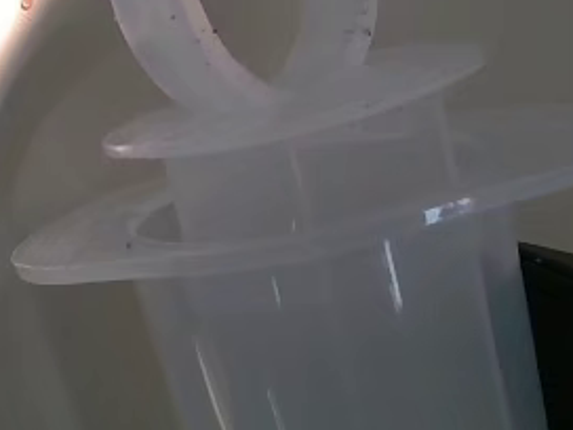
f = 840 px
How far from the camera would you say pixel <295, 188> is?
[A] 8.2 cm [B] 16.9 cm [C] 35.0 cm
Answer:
[A] 8.2 cm
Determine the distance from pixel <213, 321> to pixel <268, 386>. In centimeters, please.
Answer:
0.8 cm
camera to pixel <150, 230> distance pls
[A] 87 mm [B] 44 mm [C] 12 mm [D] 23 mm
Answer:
[A] 87 mm
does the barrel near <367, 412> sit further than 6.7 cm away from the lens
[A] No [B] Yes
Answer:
[B] Yes
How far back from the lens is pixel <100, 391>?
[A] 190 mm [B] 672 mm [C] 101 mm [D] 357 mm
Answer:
[C] 101 mm
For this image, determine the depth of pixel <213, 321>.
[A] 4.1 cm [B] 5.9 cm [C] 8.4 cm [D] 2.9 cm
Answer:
[C] 8.4 cm
